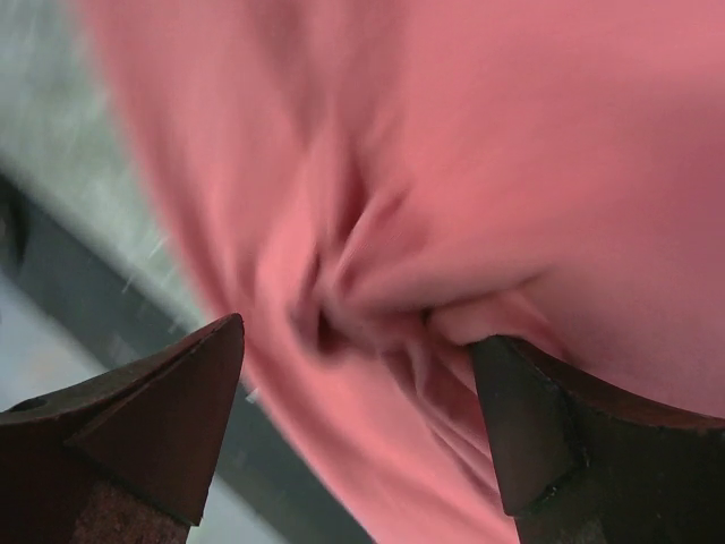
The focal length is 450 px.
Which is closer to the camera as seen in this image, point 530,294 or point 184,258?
point 530,294

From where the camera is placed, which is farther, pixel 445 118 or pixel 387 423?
pixel 387 423

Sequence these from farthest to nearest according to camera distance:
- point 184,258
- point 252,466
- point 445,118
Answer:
point 252,466 > point 184,258 > point 445,118

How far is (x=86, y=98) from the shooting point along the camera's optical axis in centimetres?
21.4

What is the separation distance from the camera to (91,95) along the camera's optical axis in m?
0.212

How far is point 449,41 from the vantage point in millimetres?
116

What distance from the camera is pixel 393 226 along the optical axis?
13.9 cm

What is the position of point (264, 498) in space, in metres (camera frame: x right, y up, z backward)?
(-0.069, -0.149, -0.288)

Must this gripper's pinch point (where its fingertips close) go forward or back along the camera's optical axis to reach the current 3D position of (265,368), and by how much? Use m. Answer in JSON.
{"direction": "forward", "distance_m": 0.054}

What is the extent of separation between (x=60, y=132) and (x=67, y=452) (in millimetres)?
240

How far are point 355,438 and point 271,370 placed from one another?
48 millimetres

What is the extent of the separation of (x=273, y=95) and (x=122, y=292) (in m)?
0.190

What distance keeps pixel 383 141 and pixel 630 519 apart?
110mm

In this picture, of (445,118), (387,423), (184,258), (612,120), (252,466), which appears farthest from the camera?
(252,466)

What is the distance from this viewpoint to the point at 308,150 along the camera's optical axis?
150mm

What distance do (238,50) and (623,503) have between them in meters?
0.162

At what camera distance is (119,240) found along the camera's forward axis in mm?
256

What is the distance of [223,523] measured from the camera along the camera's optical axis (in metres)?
0.348

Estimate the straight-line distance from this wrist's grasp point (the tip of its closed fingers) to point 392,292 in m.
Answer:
0.018

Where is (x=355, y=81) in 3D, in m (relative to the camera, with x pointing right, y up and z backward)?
(-0.005, 0.057, -0.134)

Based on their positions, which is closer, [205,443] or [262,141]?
[205,443]

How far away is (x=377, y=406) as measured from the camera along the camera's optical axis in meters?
0.179

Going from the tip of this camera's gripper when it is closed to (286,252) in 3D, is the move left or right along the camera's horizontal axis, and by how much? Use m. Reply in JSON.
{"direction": "left", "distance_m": 0.027}

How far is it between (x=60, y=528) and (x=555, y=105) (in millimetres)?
129

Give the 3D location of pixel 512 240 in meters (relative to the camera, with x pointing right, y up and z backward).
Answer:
(0.038, 0.008, -0.119)

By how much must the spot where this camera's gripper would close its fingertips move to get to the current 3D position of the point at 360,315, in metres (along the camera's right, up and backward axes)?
(0.002, 0.003, -0.005)

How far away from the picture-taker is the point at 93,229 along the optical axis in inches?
10.47
